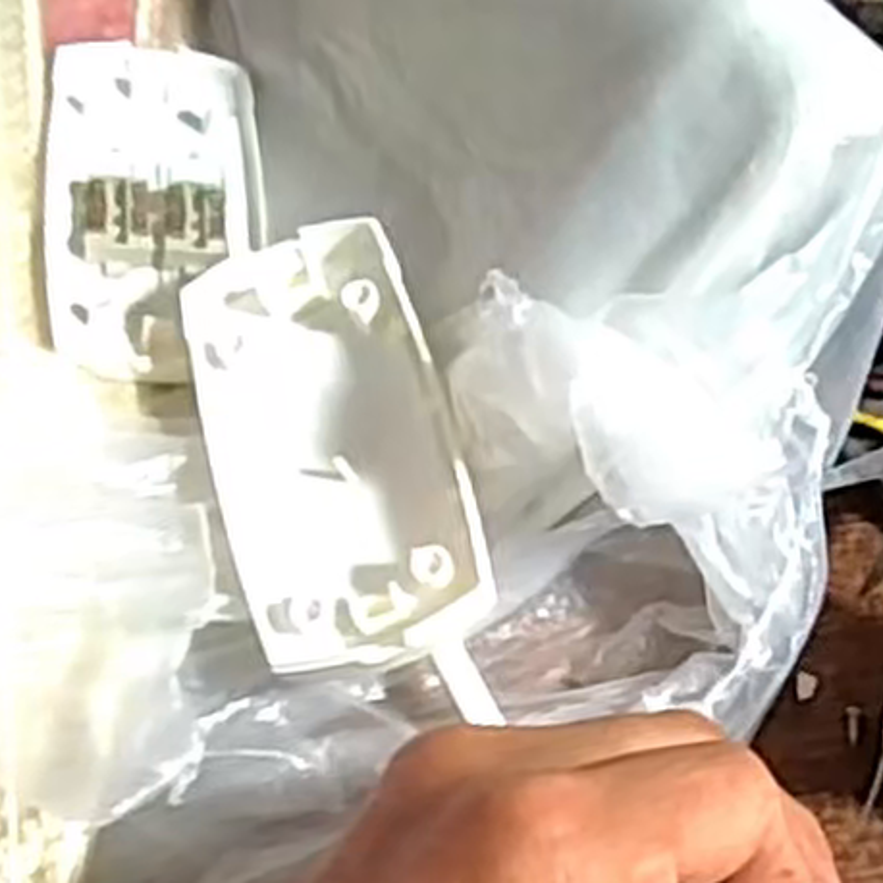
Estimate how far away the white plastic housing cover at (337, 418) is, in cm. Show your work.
Opposite edges: (272, 244), (393, 662)
True size ≈ 9.8 cm
Size in the image = √((393 - 272)² + (662 - 244)²) = 435 px
Focal length ≈ 1450 px
Depth = focal length · true size / size in the image = 1450 · 9.8 / 435 = 32.7 cm
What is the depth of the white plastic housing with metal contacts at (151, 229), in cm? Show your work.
Opposite edges: (154, 47), (154, 384)
True size ≈ 8.8 cm
Size in the image = 384 - 47 = 337 px
Depth = focal length · true size / size in the image = 1450 · 8.8 / 337 = 37.9 cm
